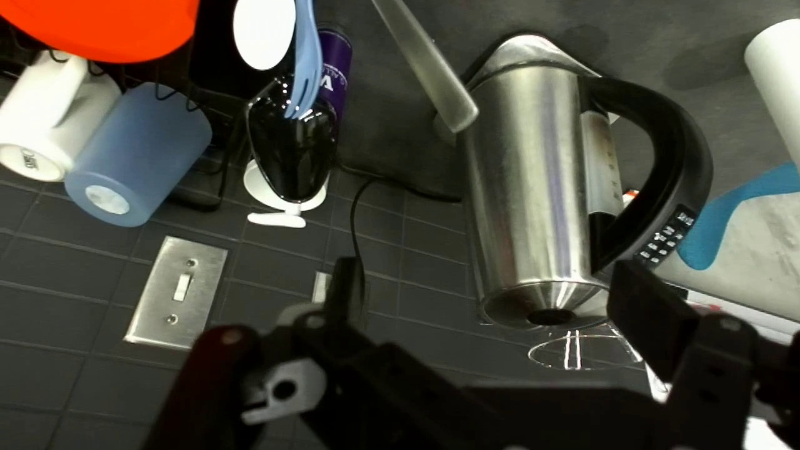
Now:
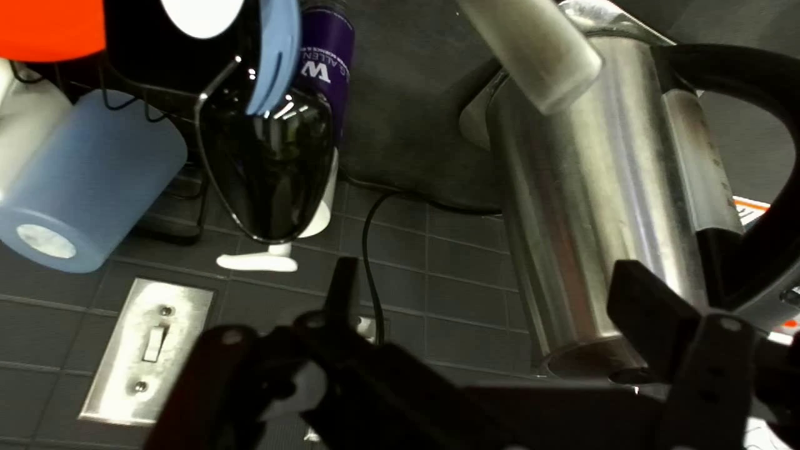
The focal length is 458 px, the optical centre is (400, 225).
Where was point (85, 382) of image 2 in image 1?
[128, 313]
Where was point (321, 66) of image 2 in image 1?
[326, 77]
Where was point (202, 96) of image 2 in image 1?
[251, 101]
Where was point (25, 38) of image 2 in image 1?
[108, 46]
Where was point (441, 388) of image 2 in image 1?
on the gripper
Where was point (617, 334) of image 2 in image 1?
[533, 281]
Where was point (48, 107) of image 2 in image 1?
[105, 94]
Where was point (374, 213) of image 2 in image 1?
[360, 195]
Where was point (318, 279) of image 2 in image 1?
[315, 247]
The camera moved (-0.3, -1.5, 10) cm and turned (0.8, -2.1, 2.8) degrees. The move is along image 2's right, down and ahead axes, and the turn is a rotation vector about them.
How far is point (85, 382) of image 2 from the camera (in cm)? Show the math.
Match in image 1: (128, 313)
Lens distortion: small
With the camera's turn undone = (128, 313) rotated by (-0.8, 2.1, -2.8) degrees = (154, 330)
Parallax in x = 154 − 85 = 69 px
Pixels from centre = 154 − 400 = -246 px
Depth = (focal length × move right − pixels from centre × move ahead) ÷ parallax = (458 × (-0.3) − (-246) × 10) ÷ 69 = (-137.4 − (-2460)) ÷ 69 = 2322.6 ÷ 69 = 33.7 cm
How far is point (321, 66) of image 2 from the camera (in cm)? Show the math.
Match in image 1: (326, 77)
Lens distortion: small
With the camera's turn undone = (326, 77) rotated by (-0.8, 2.1, -2.8) degrees = (337, 88)
Parallax in y = 88 − 66 = 22 px
Pixels from centre = 88 − 225 = -137 px
Depth = (focal length × move down − pixels from centre × move ahead) ÷ parallax = (458 × (-1.5) − (-137) × 10) ÷ 22 = (-687 − (-1370)) ÷ 22 = 683 ÷ 22 = 31.0 cm
